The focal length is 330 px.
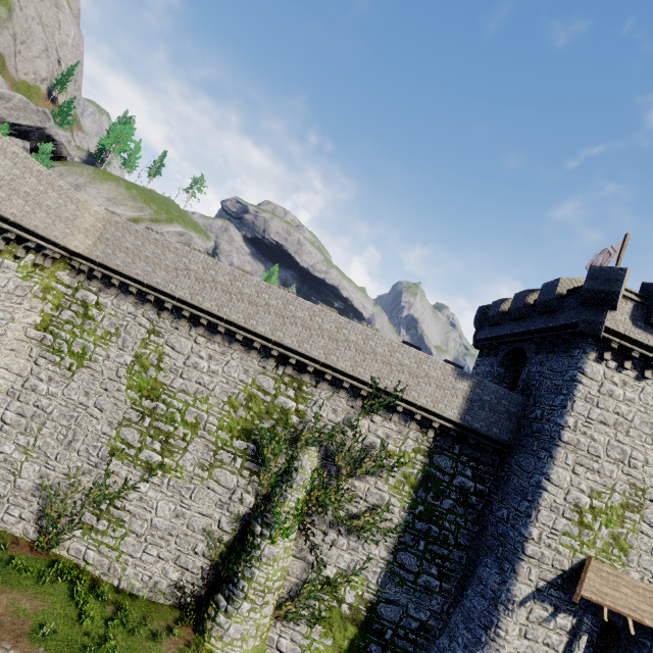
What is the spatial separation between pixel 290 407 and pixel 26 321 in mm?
13809

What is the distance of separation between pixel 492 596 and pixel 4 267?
2522 centimetres

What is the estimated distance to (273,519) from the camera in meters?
15.0

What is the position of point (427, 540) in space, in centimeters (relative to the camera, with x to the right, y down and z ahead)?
(501, 1065, 1627)

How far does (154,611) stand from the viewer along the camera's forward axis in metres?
14.6

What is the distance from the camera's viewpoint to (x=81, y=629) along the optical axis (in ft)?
41.9

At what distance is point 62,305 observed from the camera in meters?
16.8

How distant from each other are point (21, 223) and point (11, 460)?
1126cm

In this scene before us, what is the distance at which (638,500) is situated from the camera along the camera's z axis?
46.2ft

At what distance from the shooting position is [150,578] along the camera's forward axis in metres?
15.4

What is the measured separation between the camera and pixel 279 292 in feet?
55.7

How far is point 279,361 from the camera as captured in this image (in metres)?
17.0

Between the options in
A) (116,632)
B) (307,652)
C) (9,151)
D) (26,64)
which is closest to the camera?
(9,151)

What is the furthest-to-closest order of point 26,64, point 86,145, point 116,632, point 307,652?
1. point 86,145
2. point 26,64
3. point 307,652
4. point 116,632

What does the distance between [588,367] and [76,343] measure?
24628 mm

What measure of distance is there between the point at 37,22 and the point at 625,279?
103m

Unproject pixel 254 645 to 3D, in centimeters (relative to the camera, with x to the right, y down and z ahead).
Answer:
(-319, 1415, 1449)

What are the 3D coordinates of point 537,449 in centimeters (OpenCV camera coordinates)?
(966, 564, 1497)

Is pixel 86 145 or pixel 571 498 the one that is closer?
pixel 571 498

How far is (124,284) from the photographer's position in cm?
1711

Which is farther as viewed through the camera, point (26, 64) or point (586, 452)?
point (26, 64)

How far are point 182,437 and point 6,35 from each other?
276 ft

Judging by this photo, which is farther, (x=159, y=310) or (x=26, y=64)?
(x=26, y=64)
